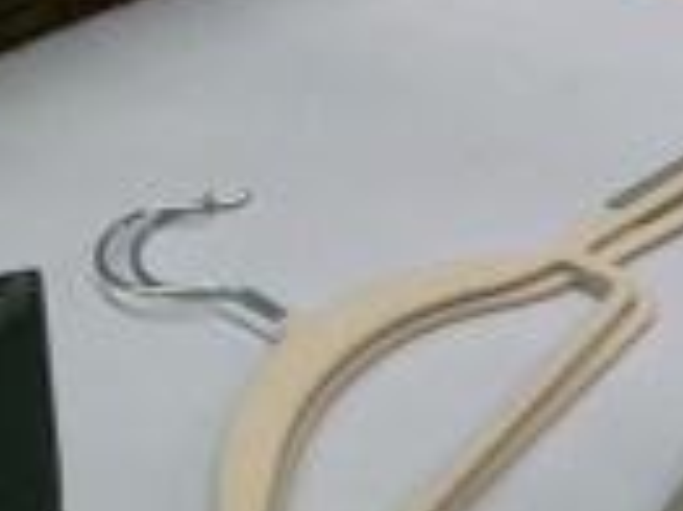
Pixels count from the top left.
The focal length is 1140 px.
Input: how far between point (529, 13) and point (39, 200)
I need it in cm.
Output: 21.9 cm
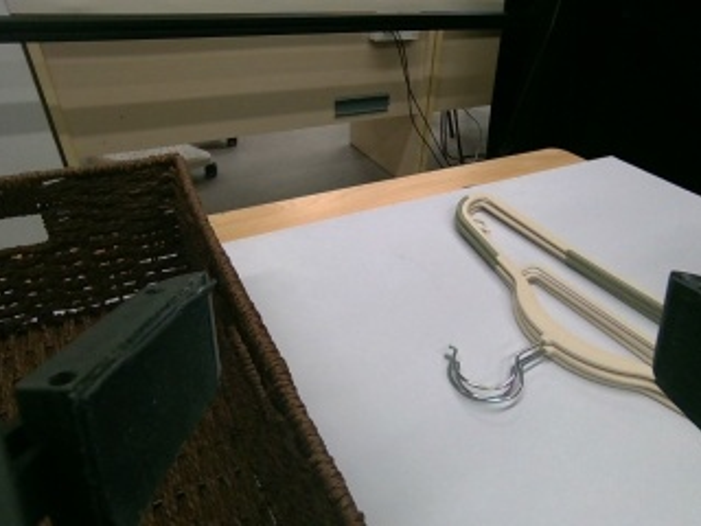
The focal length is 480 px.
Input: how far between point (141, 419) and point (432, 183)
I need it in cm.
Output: 60.1 cm
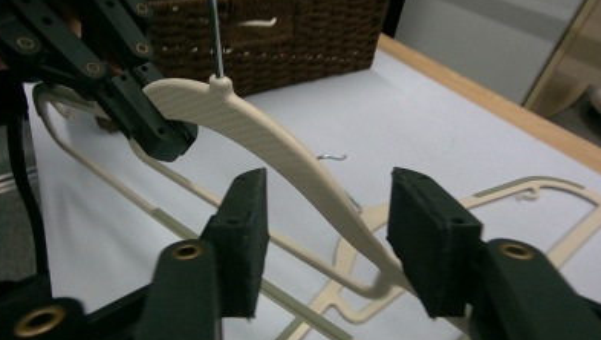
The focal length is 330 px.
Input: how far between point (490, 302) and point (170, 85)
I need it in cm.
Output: 12.5 cm
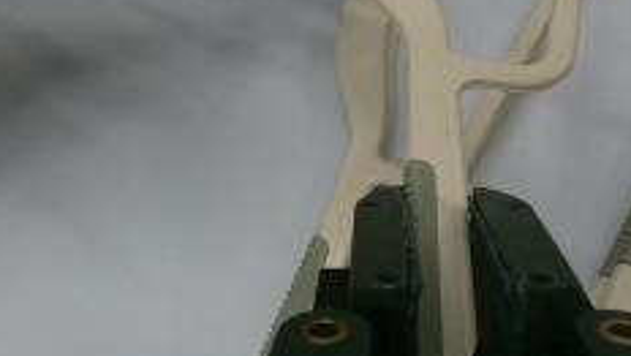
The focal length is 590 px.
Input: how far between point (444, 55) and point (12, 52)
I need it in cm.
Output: 20.9 cm
